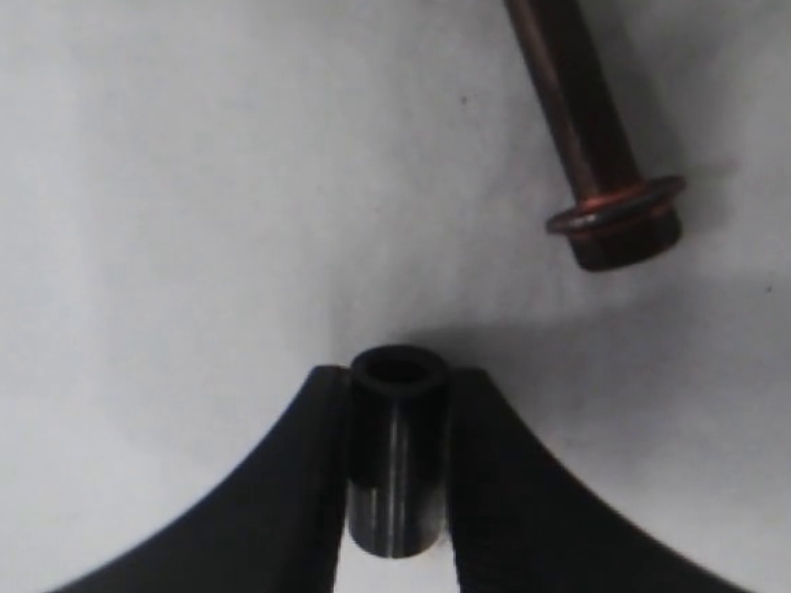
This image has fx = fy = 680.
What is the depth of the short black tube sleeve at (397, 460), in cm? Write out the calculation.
Real span ~ 3.5 cm
Edges: (395, 558), (401, 345)
Apparent span = sqrt((401 - 395)**2 + (558 - 345)**2) = 213 px
Depth = focal length * real span / apparent span = 680 * 3.5 / 213 = 11.2 cm
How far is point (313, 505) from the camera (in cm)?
7.6
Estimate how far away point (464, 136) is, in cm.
11.6
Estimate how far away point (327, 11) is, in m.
0.119
